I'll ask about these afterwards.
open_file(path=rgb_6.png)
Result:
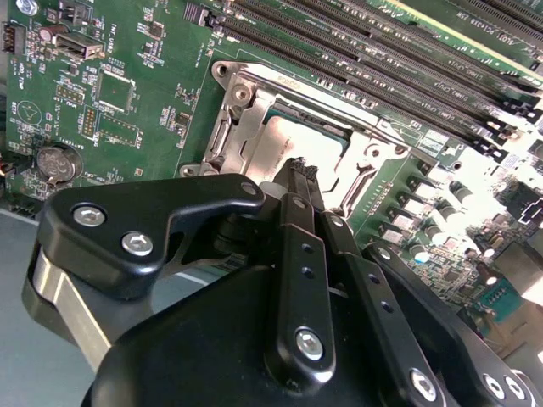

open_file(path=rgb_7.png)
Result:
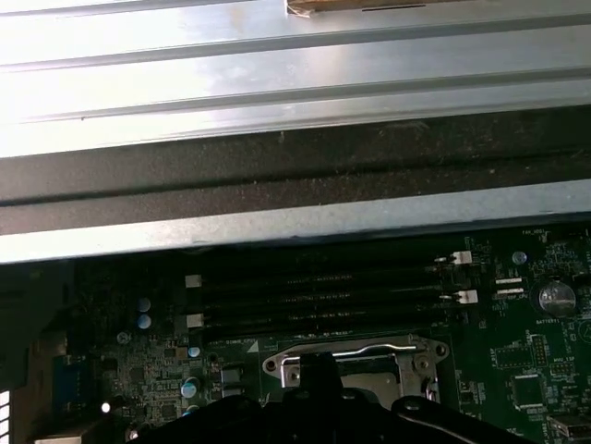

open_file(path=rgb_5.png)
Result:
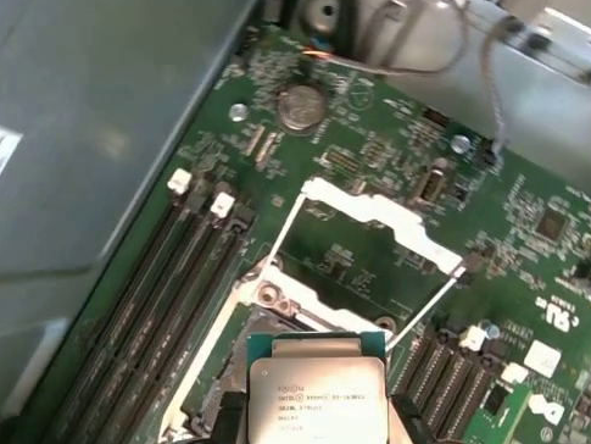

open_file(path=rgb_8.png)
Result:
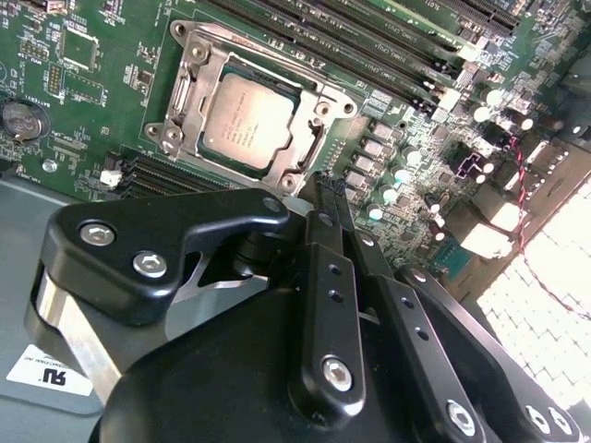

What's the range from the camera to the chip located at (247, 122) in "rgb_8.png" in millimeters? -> 200
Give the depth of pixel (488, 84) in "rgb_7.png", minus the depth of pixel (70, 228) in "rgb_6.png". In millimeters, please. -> 182
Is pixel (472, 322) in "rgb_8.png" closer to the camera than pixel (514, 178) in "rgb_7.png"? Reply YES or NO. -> NO
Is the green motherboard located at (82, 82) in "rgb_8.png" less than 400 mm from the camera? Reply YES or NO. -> YES
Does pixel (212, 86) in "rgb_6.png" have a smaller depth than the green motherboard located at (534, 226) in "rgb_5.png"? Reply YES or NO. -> YES
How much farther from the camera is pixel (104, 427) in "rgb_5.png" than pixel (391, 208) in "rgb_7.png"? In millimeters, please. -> 147
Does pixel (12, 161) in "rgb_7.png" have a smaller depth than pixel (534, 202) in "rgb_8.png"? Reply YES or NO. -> YES
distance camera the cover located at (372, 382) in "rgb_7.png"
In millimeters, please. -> 198
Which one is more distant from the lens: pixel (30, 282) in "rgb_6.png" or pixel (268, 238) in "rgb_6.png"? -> pixel (268, 238) in "rgb_6.png"
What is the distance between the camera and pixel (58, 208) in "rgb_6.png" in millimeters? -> 72
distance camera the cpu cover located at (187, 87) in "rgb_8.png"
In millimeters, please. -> 193
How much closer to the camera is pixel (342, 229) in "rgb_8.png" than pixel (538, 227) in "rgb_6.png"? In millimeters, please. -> 60
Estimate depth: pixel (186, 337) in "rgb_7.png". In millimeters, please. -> 209
